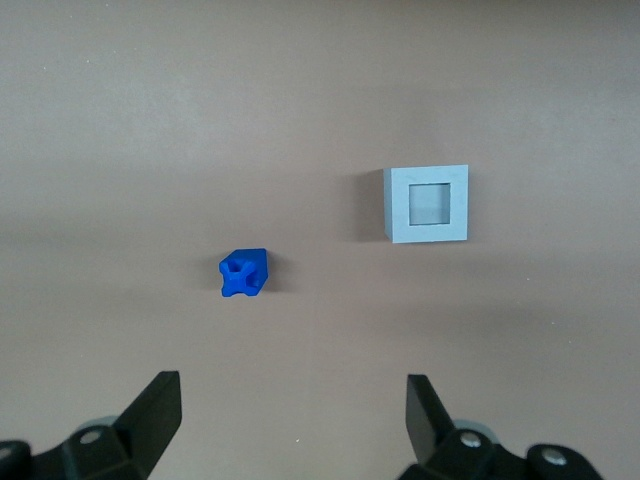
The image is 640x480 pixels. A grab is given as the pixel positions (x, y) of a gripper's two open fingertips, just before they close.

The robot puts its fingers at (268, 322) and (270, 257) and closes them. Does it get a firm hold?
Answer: No

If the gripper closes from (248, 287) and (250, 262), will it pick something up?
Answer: No

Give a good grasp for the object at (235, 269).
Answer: [[239, 247], [243, 301]]

